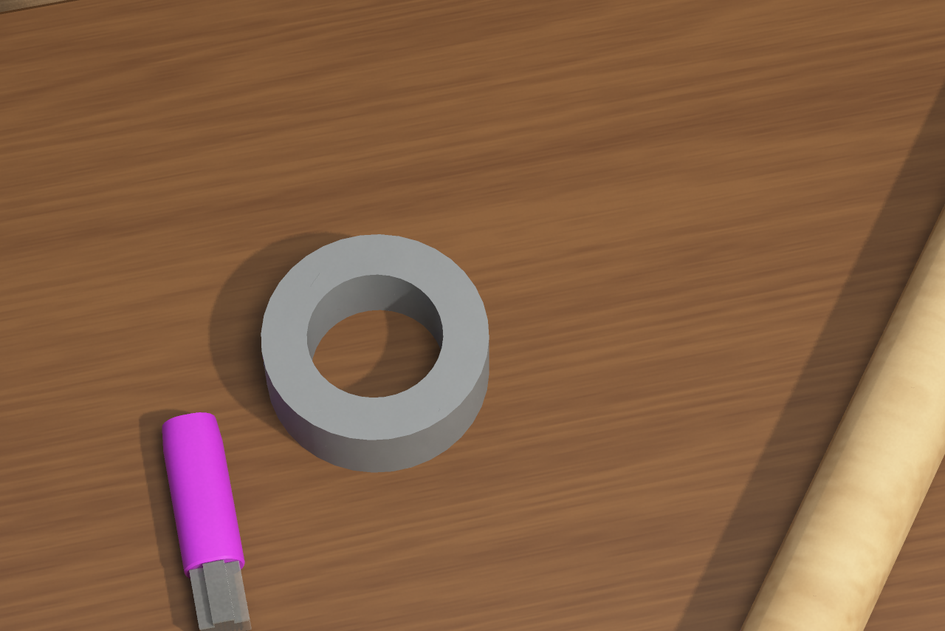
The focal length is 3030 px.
**distance from camera to the plug @ column 206, row 520? Use cm. Format: JSON**
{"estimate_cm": 69.7}

**what depth is the spot at pixel column 221, row 601 at
Use cm. Format: JSON**
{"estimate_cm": 68.9}

**Checking: how far is the spot at pixel column 814, row 326 from my camera right now? Use cm. Format: JSON**
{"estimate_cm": 73.1}

